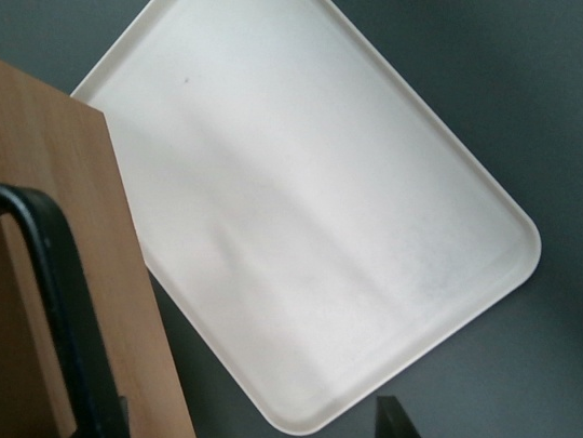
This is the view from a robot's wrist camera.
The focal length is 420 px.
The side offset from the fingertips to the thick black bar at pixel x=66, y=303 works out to 4.4cm left.
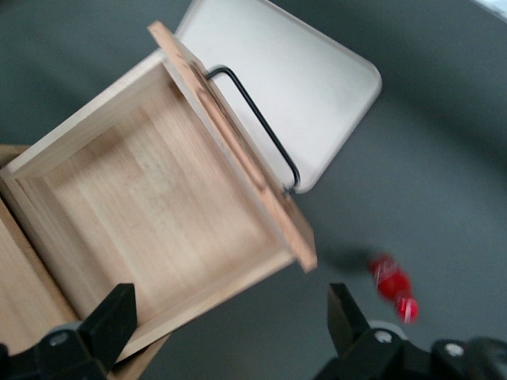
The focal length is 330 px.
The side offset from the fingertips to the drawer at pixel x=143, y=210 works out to 12.7cm left.
